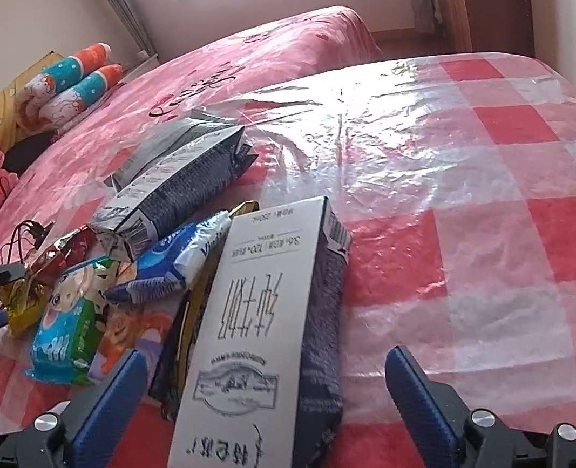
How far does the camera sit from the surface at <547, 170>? 16.0 cm from the camera.
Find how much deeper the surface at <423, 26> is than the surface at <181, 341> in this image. Approximately 172.5 cm.
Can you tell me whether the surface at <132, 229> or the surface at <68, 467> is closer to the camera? It looks like the surface at <68, 467> is nearer.
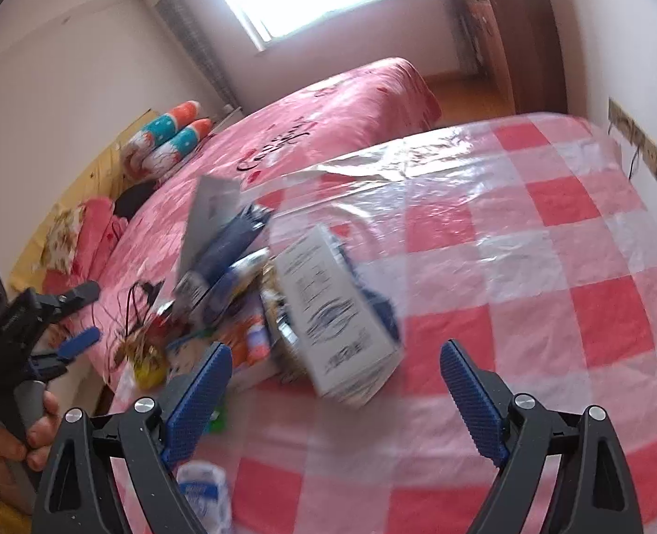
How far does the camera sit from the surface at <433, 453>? 12.3 cm from the camera.
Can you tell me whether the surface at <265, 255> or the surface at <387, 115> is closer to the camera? It looks like the surface at <265, 255> is nearer.
